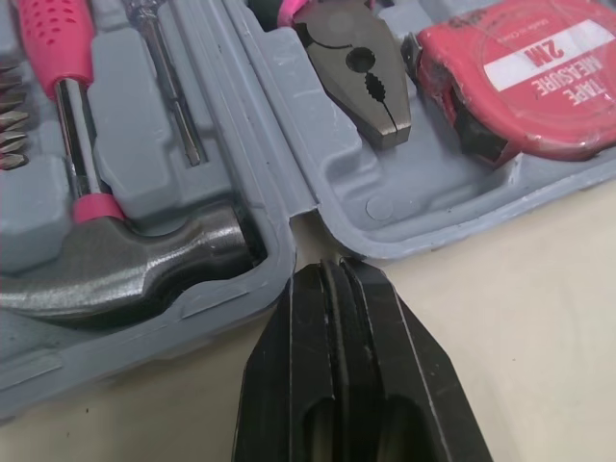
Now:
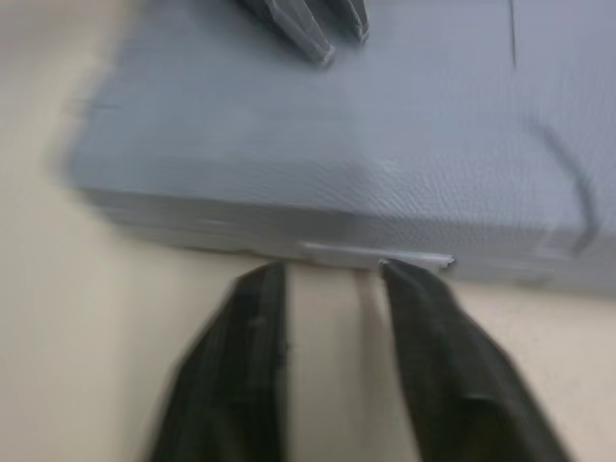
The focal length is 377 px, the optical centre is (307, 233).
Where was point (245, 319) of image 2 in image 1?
on the gripper
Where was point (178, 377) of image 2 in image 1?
on the gripper
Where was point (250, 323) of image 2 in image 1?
on the gripper
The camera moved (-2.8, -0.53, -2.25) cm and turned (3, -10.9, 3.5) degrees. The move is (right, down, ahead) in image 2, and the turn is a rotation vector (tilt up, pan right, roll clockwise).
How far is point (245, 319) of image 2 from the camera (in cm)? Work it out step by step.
Match in image 1: it moves with the camera, so can't triangulate
Depth by eye ~ 6.9 cm
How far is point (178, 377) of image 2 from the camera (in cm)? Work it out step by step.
Match in image 1: it moves with the camera, so can't triangulate
Depth by eye ~ 6.2 cm
